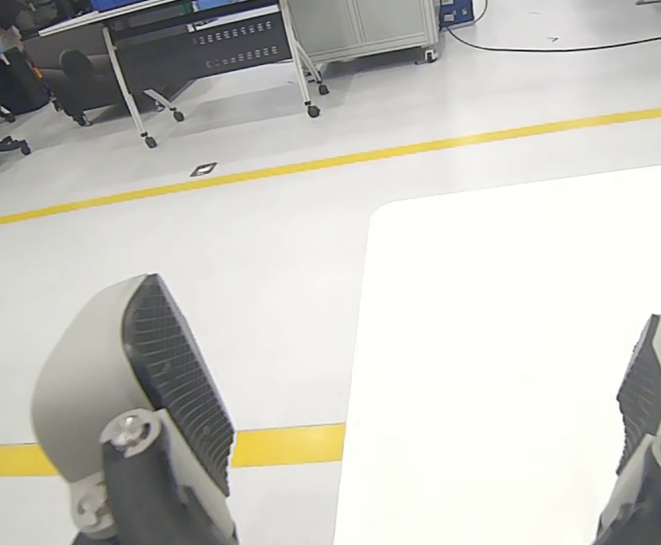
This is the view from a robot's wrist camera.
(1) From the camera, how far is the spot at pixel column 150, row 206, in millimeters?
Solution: 2569 millimeters
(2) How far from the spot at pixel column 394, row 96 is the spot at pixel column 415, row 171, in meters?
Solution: 0.944 meters
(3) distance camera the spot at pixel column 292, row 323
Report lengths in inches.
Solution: 62.9 inches
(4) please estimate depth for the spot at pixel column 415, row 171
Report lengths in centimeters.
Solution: 213.0 centimeters
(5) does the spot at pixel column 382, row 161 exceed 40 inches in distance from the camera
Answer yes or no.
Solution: yes
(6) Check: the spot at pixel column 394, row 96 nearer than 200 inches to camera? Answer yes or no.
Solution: yes
